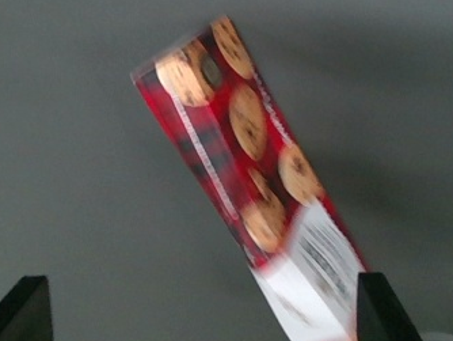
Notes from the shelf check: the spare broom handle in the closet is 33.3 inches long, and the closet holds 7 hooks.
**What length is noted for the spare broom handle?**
33.3 inches

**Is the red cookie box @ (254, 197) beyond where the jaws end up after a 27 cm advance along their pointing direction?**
no

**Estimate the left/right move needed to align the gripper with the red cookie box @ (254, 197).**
Looks like 2.3 cm right.

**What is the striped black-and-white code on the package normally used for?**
Scanning at a checkout

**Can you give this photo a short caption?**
Cookie package near a robot gripper

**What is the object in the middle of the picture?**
A red cookie box

